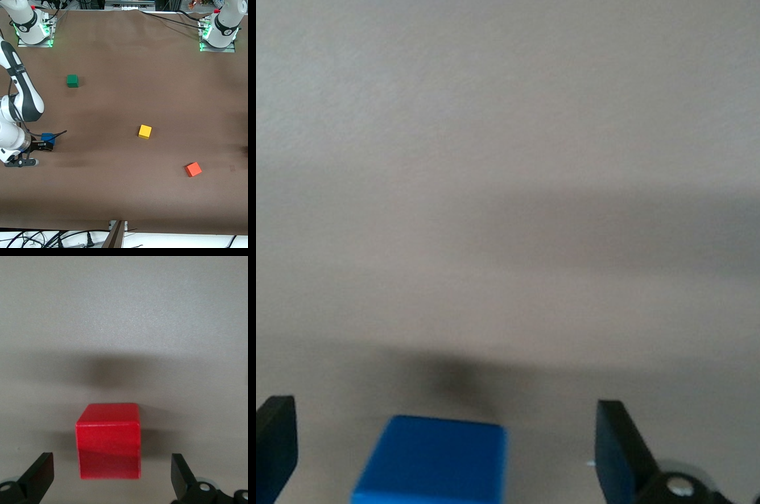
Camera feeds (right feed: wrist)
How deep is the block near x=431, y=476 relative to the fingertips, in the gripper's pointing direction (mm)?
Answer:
Still 6 mm.
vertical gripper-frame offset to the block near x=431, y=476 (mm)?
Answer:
Around 26 mm down, I think.
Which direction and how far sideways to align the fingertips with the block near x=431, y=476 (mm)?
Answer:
7 mm to the left, approximately.
